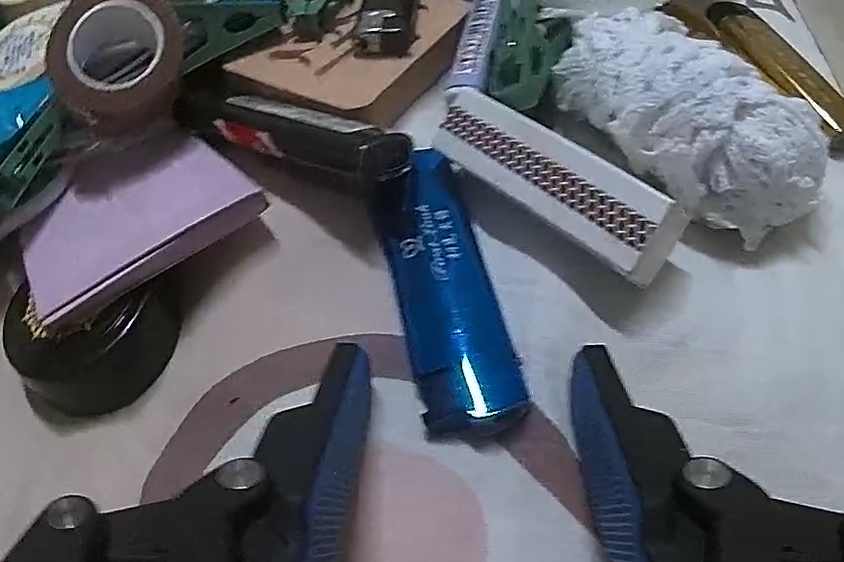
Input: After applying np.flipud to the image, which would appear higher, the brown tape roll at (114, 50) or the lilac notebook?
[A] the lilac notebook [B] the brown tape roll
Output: A
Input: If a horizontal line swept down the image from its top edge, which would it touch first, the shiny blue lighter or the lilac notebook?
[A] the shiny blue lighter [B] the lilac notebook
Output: B
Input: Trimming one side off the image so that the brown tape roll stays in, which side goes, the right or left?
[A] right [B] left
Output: A
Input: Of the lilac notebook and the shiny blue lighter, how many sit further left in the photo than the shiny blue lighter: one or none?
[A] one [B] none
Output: A
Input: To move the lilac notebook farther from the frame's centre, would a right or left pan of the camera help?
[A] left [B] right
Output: B
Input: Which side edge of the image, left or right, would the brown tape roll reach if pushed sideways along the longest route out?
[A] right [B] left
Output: A
